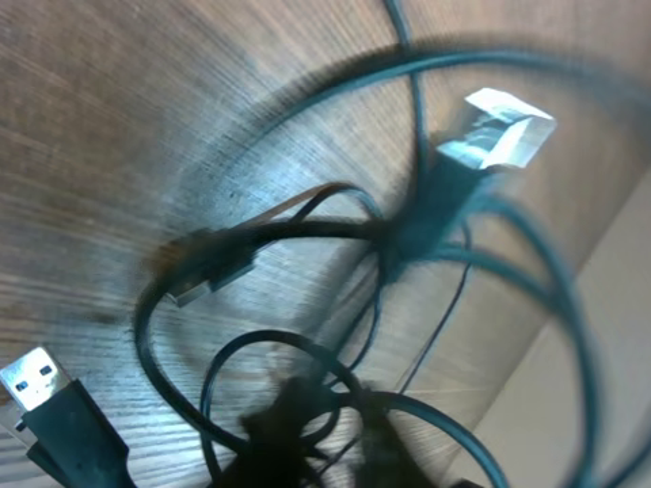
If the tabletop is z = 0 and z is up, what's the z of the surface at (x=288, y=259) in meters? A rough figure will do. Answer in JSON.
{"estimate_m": 0.00}
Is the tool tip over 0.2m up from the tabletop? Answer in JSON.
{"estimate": false}
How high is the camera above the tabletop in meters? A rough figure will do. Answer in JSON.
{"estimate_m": 0.11}
